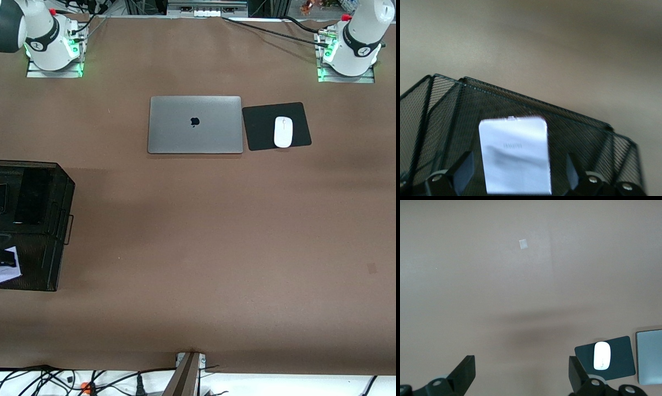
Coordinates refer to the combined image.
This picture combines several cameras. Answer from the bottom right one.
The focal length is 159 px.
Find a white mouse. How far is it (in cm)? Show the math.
Position in the image: (601, 355)
Endpoints: (602, 341), (602, 370)
Span in pixels = 370 − 341 = 29 px
Real span ≈ 10.8 cm
Distance = focal length × real span ÷ span in pixels = 159 × 10.8 ÷ 29 = 59.2 cm
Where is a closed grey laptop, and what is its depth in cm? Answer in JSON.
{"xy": [650, 356], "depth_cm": 58.1}
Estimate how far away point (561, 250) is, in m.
0.545
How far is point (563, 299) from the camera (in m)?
0.570
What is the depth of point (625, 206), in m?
0.514
